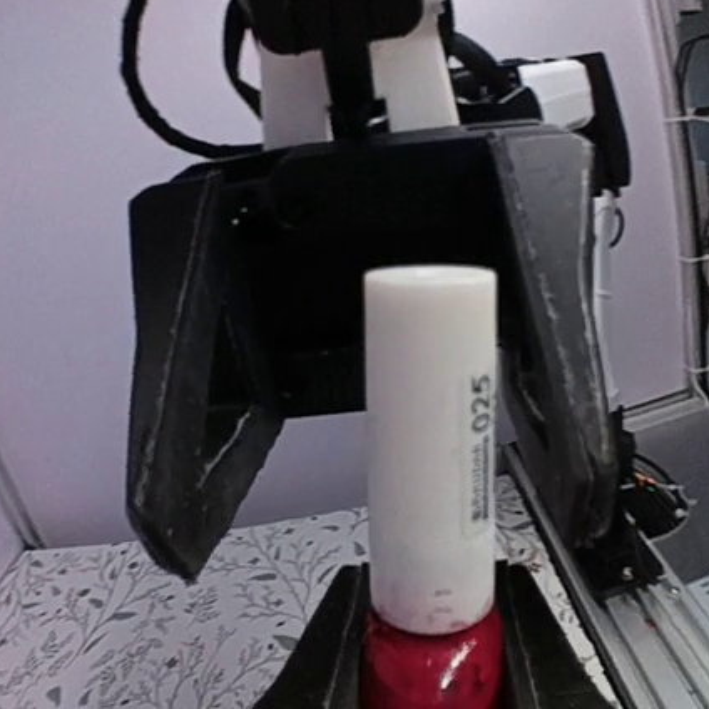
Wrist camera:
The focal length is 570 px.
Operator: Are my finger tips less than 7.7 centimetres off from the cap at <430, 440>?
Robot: yes
